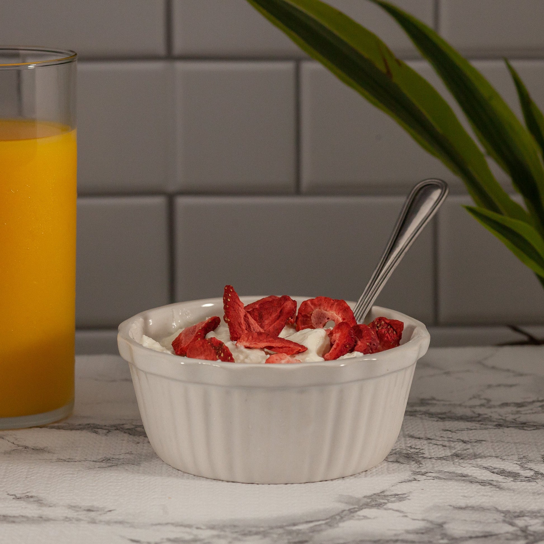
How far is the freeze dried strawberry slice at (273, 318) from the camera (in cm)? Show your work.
Opposite edges: (244, 309), (296, 309)
Real size across the view ≈ 2.2 cm
Size in pixels = 296 − 244 = 52 px
Focal length ≈ 1980 px
Distance from the camera = focal length × real size ÷ size in pixels = 1980 × 2.2 ÷ 52 = 83.8 cm
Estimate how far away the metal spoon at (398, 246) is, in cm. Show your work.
Opposite edges: (439, 179), (353, 312)
Real size across the view ≈ 6.9 cm
Size in pixels = √((439 − 353)² + (312 − 179)²) = 158 px
Distance from the camera = focal length × real size ÷ size in pixels = 1980 × 6.9 ÷ 158 = 86.5 cm
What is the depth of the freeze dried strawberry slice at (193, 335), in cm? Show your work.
Opposite edges: (176, 354), (217, 316)
Real size across the view ≈ 2.3 cm
Size in pixels = √((217 − 176)² + (354 − 316)²) = 56 px
Distance from the camera = focal length × real size ÷ size in pixels = 1980 × 2.3 ÷ 56 = 81.3 cm
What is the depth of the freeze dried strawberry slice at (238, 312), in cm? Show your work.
Opposite edges: (225, 285), (258, 331)
Real size across the view ≈ 2.4 cm
Size in pixels = √((258 − 225)² + (331 − 285)²) = 57 px
Distance from the camera = focal length × real size ÷ size in pixels = 1980 × 2.4 ÷ 57 = 83.4 cm
